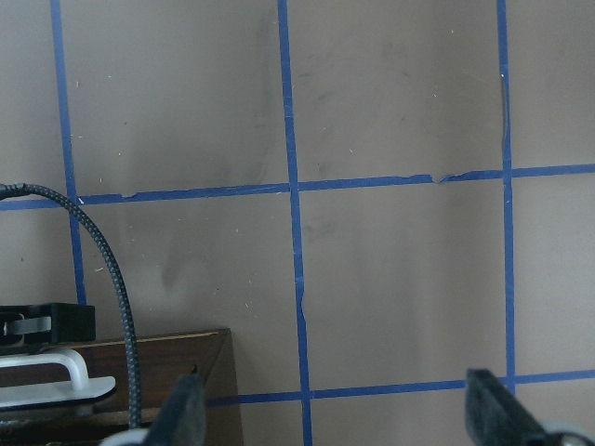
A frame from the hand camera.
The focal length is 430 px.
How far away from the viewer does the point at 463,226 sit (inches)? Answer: 19.0 inches.
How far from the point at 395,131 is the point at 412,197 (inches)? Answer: 3.0 inches.
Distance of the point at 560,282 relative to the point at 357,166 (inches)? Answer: 10.5 inches.
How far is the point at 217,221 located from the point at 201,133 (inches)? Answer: 3.8 inches.
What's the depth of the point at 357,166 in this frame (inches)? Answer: 18.7 inches.
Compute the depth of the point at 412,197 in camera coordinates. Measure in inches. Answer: 18.9 inches.
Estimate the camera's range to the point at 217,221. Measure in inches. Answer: 18.8 inches.
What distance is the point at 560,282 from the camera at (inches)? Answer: 19.3 inches.
